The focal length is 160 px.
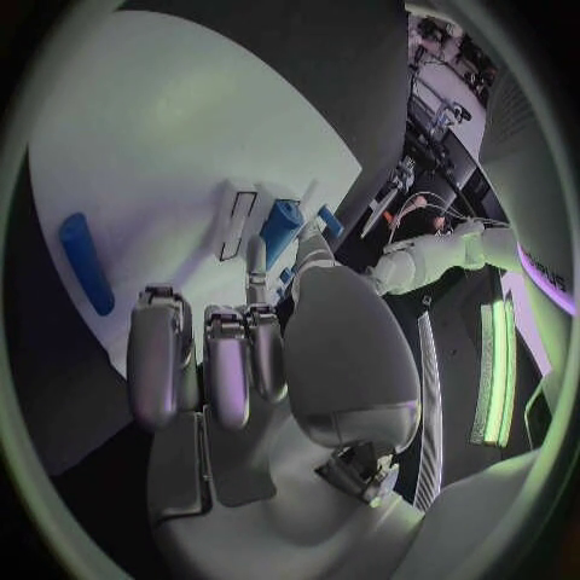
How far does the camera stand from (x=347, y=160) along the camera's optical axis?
0.656ft

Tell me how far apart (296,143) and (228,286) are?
0.495 ft

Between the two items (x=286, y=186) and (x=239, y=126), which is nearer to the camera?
(x=239, y=126)

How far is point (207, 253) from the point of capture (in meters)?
0.130

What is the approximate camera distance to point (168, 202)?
7.6 cm

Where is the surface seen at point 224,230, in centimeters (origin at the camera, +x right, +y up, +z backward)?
(-4.7, 3.6, -11.5)

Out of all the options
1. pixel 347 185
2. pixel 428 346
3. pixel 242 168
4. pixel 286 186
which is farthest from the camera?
pixel 428 346

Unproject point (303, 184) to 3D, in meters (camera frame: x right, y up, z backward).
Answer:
(0.020, 0.095, -0.168)

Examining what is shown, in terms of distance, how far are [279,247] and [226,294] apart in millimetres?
102

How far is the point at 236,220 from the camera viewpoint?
0.376ft

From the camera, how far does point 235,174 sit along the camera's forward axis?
0.327 ft

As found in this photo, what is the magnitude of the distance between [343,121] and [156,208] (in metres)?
0.188

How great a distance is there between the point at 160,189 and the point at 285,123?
9.3 cm

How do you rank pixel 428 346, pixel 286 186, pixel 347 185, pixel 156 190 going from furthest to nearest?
pixel 428 346 → pixel 347 185 → pixel 286 186 → pixel 156 190

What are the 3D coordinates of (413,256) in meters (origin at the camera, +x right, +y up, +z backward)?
(0.349, 0.072, -0.360)

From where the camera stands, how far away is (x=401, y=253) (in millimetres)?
359

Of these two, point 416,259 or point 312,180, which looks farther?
point 416,259

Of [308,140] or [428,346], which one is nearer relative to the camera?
[308,140]

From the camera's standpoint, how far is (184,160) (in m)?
0.067

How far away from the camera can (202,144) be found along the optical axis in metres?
0.069

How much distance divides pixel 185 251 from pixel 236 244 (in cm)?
4.3

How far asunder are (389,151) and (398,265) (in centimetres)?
24.8

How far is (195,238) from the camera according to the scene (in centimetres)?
11.0
